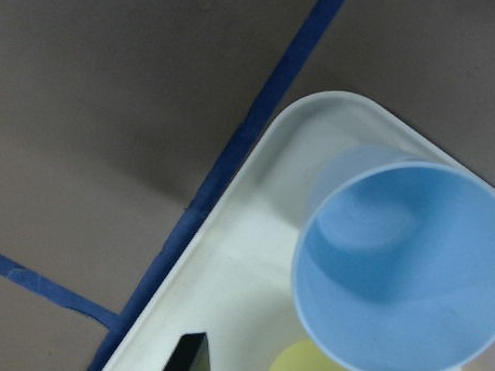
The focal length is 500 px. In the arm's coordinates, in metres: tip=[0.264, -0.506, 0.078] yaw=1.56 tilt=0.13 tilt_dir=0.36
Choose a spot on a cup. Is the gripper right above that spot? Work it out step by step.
Cup: at (409, 260)
Going straight down, the gripper lands at: (339, 252)
Error right in the image ~ 0.031 m
Error up in the image ~ -0.002 m
Image right, in the arm's axes = (cos(yaw), sin(yaw)) = (cos(1.56), sin(1.56)) = (0.011, 1.000)
Image up, in the arm's axes = (-sin(yaw), cos(yaw)) = (-1.000, 0.011)
Move = error right * image right + error up * image up = 0.031 * (0.011, 1.000) + (-0.002) * (-1.000, 0.011) = (0.002, 0.031) m
Target = tip + move = (0.264, -0.506) + (0.002, 0.031) = (0.266, -0.475) m
Length of the move = sqrt(0.002**2 + 0.031**2) = 0.031 m
Lined up (within 0.02 m)? 0.031 >= 0.02, so no
